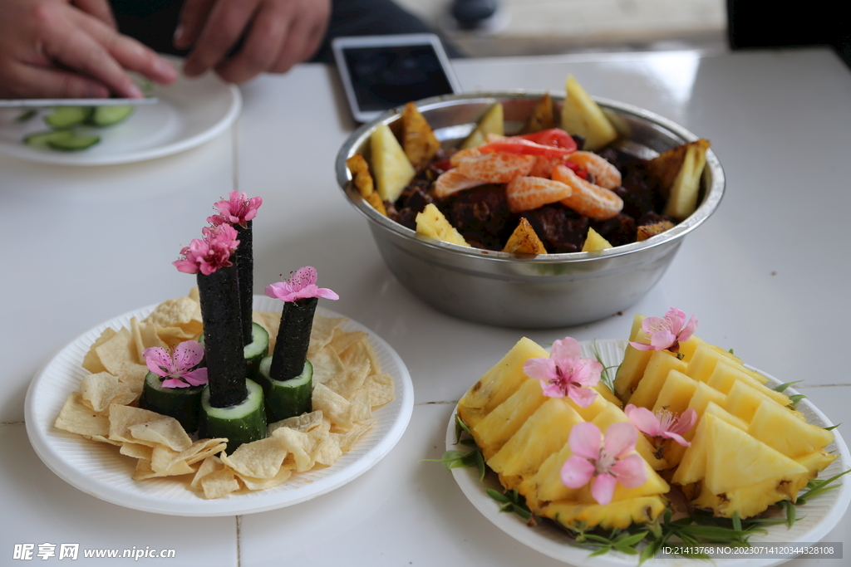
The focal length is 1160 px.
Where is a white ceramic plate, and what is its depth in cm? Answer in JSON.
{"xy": [174, 493], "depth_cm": 60.3}
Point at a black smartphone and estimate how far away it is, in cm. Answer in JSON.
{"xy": [392, 70], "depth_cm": 104.3}
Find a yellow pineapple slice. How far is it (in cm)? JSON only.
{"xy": [603, 512], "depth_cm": 58.2}
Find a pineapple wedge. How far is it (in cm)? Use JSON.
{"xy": [389, 164], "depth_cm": 80.4}
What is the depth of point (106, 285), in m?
0.793
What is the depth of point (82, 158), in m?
0.899
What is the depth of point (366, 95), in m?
1.021
